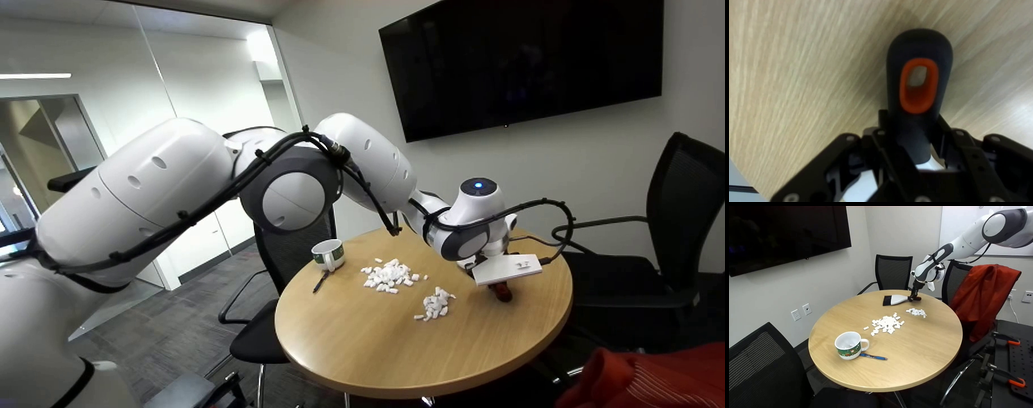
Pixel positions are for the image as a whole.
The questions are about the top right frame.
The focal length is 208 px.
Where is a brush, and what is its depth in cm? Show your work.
Position in the image: (918, 101)
Endpoints: (887, 88), (942, 101)
Apparent size = sqrt((942 - 887)^2 + (101 - 88)^2) = 57 px
True size ≈ 3.6 cm
Depth = focal length * true size / apparent size = 208 * 3.6 / 57 = 13.1 cm
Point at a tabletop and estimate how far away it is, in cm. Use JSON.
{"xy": [780, 88], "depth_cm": 17.4}
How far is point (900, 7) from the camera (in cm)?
12.0
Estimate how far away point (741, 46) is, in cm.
14.9
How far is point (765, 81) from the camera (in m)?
0.171
